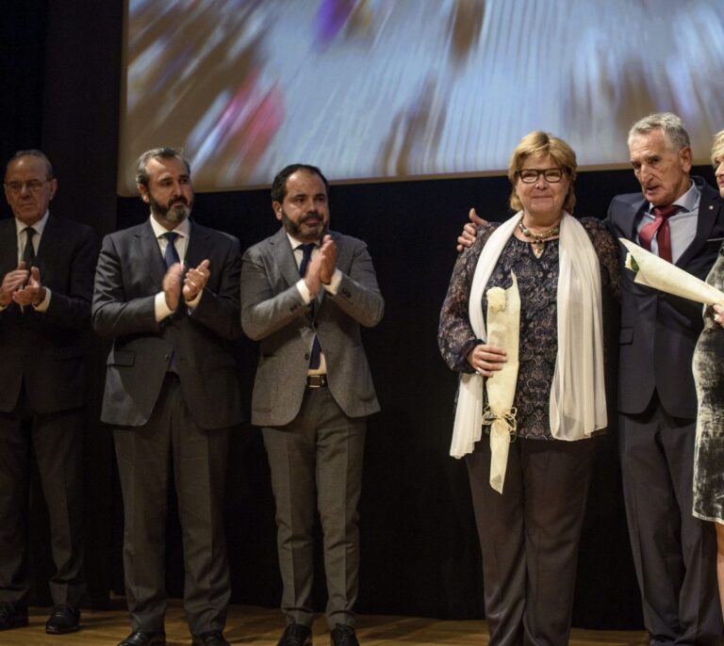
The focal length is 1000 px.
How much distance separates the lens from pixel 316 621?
4055 millimetres

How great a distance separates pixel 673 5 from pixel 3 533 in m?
3.30

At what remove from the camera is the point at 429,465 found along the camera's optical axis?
414 centimetres

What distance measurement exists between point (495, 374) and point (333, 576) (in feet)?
3.30

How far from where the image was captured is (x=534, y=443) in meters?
3.04

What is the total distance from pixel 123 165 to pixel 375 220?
119 cm

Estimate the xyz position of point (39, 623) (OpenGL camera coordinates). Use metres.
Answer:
(-1.29, -1.21, -4.01)

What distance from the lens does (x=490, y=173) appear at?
399cm

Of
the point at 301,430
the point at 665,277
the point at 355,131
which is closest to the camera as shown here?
the point at 665,277

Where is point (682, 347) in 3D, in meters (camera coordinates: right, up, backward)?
(1.00, -0.07, -3.12)

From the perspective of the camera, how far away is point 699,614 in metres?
3.04

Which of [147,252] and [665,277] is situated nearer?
[665,277]

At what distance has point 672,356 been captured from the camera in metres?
3.12

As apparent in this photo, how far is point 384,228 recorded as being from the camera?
4.21 meters

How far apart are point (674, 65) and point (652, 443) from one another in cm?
149

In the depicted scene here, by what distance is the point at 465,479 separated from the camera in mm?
4105

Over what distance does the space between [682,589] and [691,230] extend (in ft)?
3.67

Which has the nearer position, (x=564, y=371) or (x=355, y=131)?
(x=564, y=371)

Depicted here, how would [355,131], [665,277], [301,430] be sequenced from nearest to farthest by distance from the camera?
[665,277] → [301,430] → [355,131]

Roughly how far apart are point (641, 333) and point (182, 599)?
7.93ft

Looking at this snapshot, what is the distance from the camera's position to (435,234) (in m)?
4.15

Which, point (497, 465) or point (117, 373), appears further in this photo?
point (117, 373)

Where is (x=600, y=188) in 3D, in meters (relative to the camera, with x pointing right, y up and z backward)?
(0.94, 0.53, -3.93)
